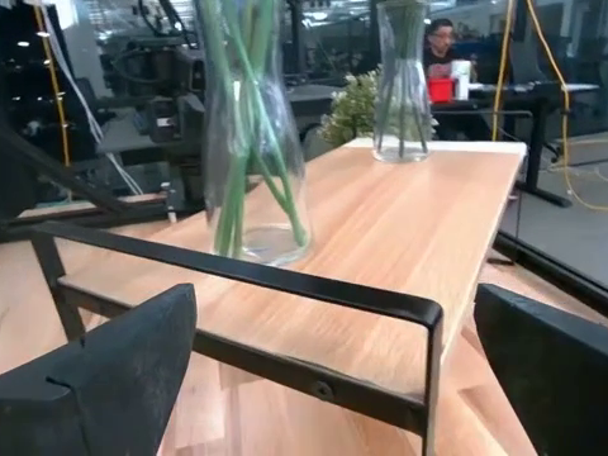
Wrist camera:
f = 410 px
* **farther object (pixel (604,359) | pixel (347,416)):** pixel (347,416)
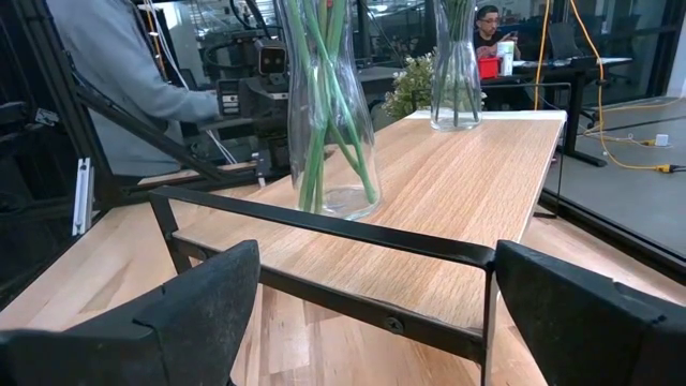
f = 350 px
* **farther object (pixel (647,280) | pixel (74,307)):** pixel (74,307)
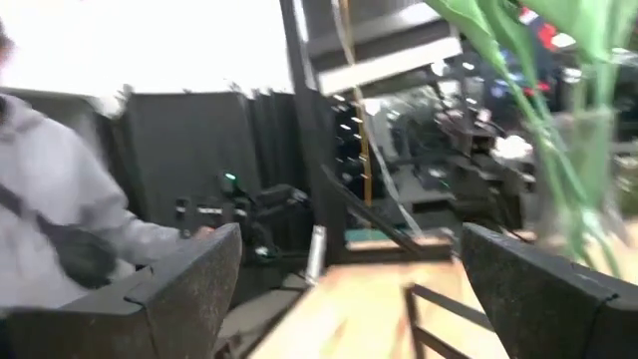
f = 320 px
* **farther object (pixel (157,48) | pixel (444,99)):** pixel (444,99)
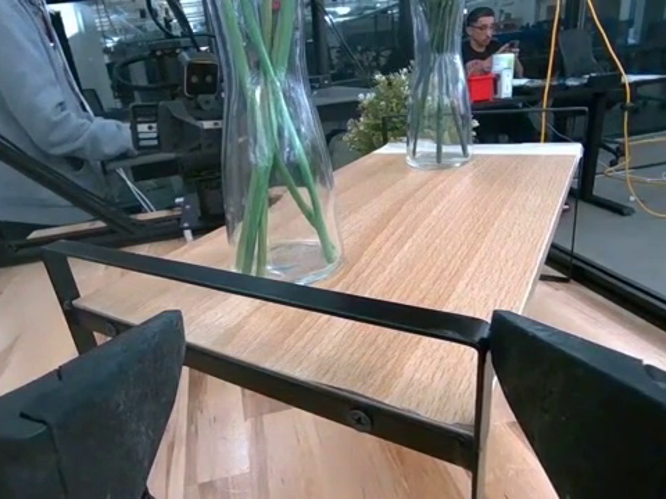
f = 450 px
* **farther object (pixel (168,401) | pixel (496,39)):** pixel (496,39)
